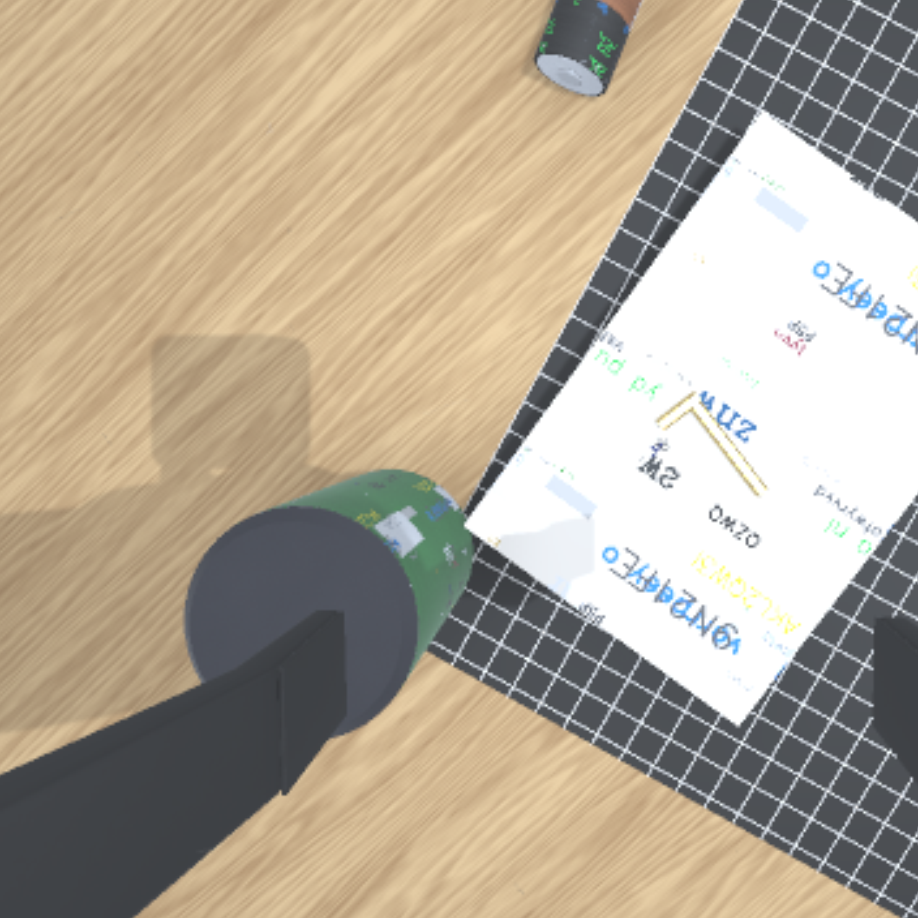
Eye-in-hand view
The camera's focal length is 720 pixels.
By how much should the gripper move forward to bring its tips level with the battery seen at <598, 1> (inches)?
Looks like 6.3 in.

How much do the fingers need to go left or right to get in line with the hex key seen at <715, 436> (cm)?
4.6 cm to the right or so.

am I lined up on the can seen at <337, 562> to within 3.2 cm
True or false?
false

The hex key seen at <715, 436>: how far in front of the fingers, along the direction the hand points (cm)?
About 16.1 cm along the axis.

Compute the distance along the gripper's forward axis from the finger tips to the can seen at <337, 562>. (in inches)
Close to 3.0 in.

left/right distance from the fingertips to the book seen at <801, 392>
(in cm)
8.1 cm to the right, approximately.

